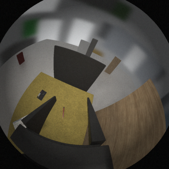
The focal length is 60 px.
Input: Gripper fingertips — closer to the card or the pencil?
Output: pencil
